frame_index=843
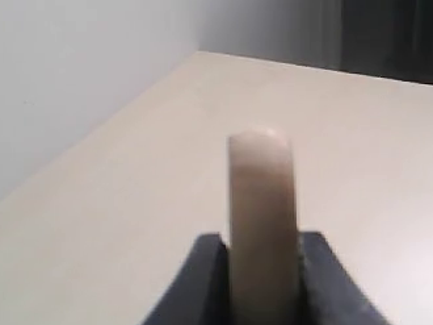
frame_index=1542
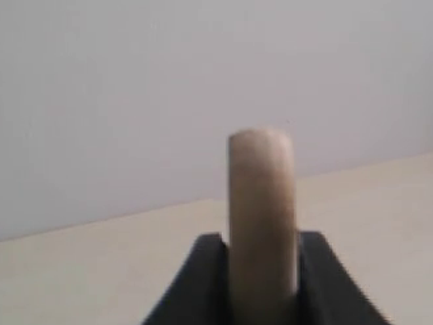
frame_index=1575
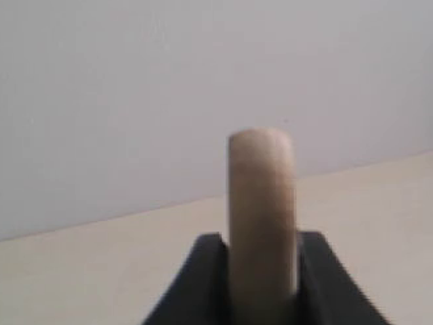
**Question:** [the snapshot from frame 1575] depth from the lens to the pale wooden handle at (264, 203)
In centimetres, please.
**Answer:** 9.3 cm

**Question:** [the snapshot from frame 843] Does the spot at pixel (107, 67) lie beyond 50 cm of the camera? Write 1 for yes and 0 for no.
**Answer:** 1

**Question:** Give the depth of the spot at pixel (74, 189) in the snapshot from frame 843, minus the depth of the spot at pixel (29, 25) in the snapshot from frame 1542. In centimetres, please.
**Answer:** 18.5 cm

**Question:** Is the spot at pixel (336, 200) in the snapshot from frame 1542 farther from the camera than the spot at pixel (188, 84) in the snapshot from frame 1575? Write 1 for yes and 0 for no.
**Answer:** 1

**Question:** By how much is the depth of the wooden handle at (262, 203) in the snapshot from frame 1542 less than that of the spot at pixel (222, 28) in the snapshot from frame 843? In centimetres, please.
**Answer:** 89.0 cm

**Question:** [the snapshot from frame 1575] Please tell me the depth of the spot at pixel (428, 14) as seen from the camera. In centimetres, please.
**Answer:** 73.8 cm

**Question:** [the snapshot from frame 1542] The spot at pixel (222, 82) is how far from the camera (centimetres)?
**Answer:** 60.8 cm

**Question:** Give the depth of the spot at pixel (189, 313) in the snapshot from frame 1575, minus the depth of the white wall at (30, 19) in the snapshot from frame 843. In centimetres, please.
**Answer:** -54.2 cm

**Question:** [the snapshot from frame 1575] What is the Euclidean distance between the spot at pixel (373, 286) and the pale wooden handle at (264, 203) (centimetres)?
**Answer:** 51.8 cm

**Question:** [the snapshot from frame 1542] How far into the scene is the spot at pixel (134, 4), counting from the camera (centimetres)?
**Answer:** 51.4 cm

